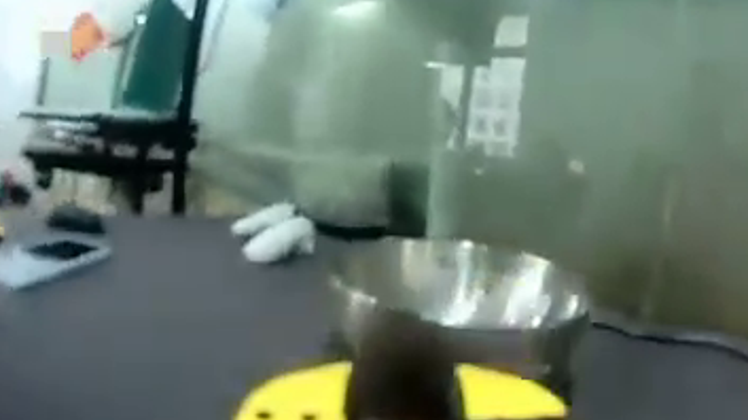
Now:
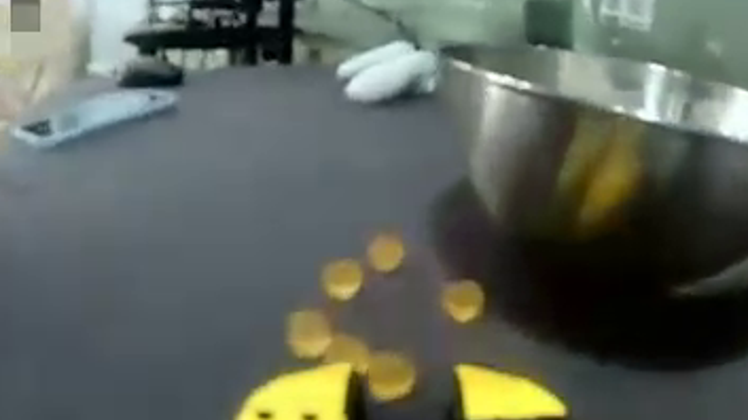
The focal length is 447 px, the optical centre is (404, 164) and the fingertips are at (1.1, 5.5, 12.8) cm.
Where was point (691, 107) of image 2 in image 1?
[492, 284]
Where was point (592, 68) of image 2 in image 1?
[428, 254]
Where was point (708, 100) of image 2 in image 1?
[505, 276]
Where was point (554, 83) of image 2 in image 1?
[399, 271]
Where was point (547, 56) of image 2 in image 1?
[395, 247]
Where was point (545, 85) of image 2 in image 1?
[393, 274]
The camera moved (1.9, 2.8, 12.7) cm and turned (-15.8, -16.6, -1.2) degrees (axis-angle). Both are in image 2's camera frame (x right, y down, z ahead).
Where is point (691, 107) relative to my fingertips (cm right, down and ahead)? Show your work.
In image 1: (492, 284)
Lens distortion: too large to triangulate
Depth by eye ~ 22.2 cm
Right of the camera ~ 16.9 cm
Down from the camera ~ -3.4 cm
From the fingertips = (right, down, depth) - fingertips = (16.9, -3.4, 22.2) - (1.1, 5.5, 12.8) = (15.8, -8.9, 9.4) cm
Between the fingers? no
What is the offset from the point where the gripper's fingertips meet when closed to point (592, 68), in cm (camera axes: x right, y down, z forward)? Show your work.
In image 1: (428, 254)
Lens distortion: too large to triangulate
Depth by eye ~ 25.0 cm
Right of the camera ~ 11.4 cm
Down from the camera ~ -5.8 cm
From the fingertips = (right, down, depth) - fingertips = (11.4, -5.8, 25.0) - (1.1, 5.5, 12.8) = (10.3, -11.3, 12.2) cm
Between the fingers? no
